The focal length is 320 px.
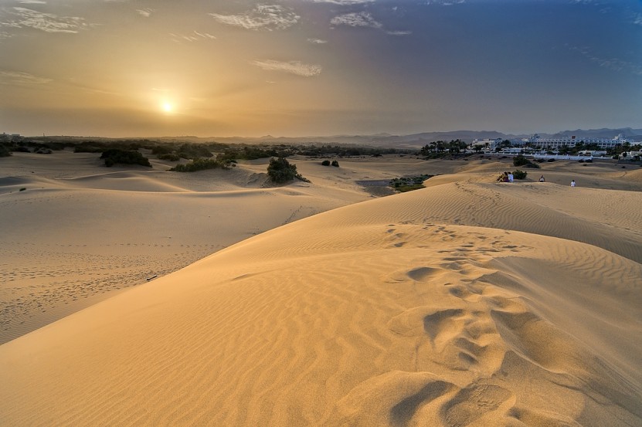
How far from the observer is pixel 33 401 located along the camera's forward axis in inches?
123

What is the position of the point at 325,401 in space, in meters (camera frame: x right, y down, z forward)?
(0.03, 1.29, 2.21)

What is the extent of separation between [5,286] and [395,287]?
9.70 m

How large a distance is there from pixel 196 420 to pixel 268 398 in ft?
1.72

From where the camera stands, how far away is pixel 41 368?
12.8 feet

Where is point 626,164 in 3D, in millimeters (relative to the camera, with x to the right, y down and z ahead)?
(43773, -6982, 46062)

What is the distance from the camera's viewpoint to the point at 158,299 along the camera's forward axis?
592 centimetres

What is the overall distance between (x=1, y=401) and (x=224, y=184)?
26.9 m

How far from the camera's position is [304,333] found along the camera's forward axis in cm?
323

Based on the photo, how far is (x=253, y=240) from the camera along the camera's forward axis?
11.9 m

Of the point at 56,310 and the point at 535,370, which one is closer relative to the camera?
the point at 535,370

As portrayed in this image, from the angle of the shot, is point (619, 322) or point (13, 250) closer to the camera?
point (619, 322)

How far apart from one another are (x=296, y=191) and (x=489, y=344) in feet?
72.6

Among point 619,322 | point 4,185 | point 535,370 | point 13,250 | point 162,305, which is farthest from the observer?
point 4,185

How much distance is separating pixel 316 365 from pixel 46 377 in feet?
10.6

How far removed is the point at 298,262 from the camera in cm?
677

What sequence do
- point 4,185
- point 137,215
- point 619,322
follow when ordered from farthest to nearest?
point 4,185 > point 137,215 > point 619,322

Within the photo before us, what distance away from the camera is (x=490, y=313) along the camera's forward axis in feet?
10.2

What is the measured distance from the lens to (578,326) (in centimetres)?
352

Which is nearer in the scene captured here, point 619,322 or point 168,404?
point 168,404

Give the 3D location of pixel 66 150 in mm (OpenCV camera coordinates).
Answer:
(-38331, -9525, 48281)

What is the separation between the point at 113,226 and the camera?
46.2ft

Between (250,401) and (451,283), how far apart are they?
104 inches
